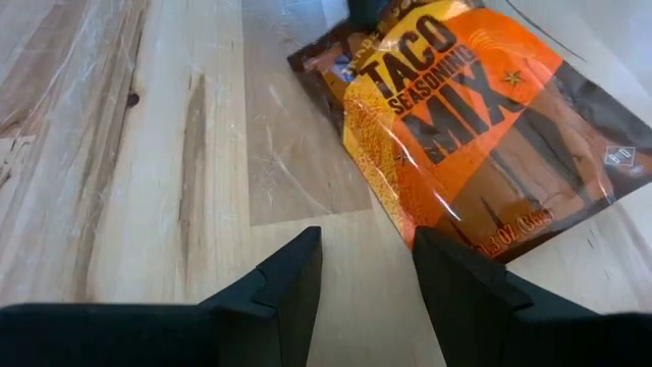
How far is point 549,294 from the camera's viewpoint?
0.202 ft

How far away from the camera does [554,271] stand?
0.364ft

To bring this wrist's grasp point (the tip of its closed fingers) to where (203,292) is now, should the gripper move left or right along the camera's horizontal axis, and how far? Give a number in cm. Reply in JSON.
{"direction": "left", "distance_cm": 4.9}

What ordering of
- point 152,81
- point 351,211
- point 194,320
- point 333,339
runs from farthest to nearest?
point 152,81, point 351,211, point 333,339, point 194,320

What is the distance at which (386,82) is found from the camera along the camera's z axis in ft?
0.385

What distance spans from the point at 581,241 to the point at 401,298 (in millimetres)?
71

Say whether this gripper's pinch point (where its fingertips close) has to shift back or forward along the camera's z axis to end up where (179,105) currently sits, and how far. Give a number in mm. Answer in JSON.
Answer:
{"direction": "forward", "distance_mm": 29}

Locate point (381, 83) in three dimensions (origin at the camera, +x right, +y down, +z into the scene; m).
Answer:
(0.019, -0.037, 0.118)

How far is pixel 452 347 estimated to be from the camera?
0.249ft

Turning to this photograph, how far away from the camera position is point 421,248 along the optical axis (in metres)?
0.096

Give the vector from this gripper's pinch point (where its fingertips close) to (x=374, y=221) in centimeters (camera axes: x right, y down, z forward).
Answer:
(0.6, -0.7, 0.7)

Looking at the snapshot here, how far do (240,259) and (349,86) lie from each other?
0.239ft

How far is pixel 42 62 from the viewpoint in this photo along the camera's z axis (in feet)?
0.466

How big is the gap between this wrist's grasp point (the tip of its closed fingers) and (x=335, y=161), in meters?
0.036

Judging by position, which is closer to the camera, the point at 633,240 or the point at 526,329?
the point at 526,329

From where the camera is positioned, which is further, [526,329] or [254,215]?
[254,215]

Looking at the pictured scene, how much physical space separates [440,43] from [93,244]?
135 millimetres

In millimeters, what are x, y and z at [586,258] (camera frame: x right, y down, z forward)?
(91, 25, 115)

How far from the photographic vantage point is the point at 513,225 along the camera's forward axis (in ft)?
0.307

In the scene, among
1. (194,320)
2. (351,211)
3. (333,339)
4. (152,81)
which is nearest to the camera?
(194,320)

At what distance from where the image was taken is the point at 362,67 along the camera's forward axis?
12.3cm

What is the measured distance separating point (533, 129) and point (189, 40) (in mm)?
150

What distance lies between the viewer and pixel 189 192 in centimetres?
11.9

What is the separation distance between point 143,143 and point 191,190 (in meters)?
0.031

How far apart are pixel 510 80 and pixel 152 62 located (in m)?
0.146

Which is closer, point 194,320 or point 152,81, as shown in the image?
point 194,320

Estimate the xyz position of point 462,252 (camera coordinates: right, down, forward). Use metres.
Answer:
(0.033, 0.016, 0.081)
